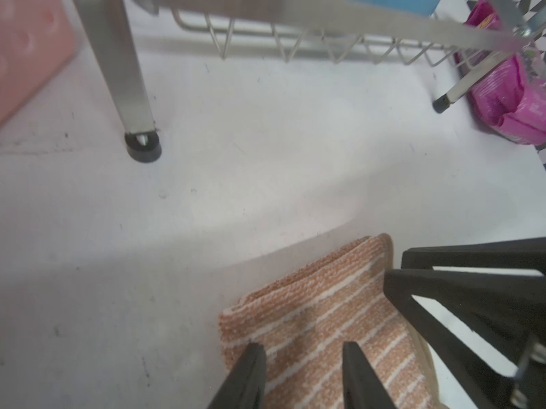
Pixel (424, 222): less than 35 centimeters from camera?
yes
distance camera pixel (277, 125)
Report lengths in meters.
roughly 0.18 meters
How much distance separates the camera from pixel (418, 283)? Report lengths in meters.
roughly 0.11 meters
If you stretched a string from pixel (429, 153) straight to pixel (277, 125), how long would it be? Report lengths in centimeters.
roughly 18 centimeters
